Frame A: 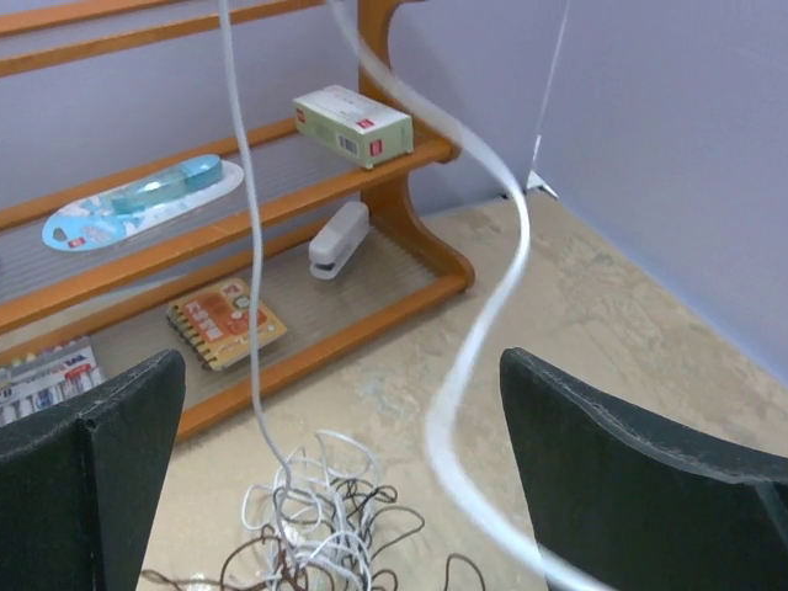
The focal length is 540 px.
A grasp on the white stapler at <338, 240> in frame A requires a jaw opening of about 4.4cm.
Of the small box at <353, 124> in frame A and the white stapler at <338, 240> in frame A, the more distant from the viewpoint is the white stapler.
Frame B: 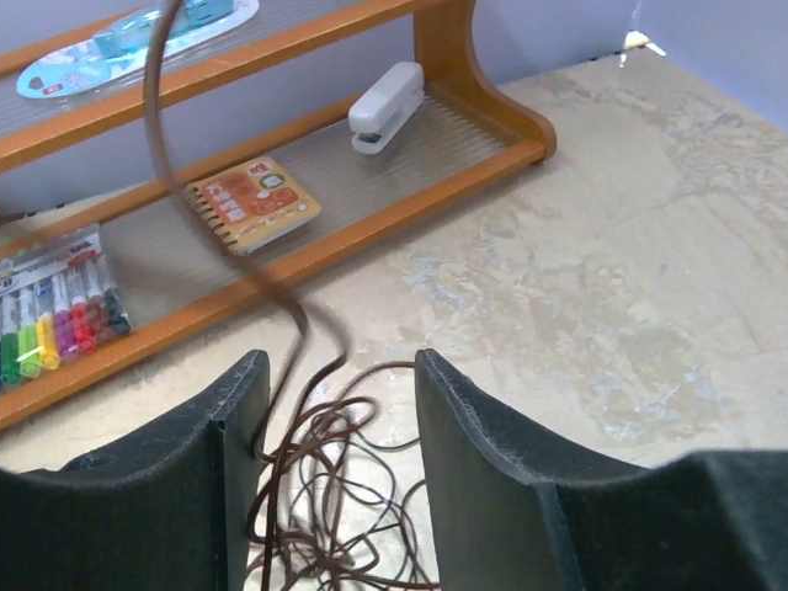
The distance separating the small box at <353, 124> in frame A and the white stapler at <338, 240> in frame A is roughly 14.2cm.
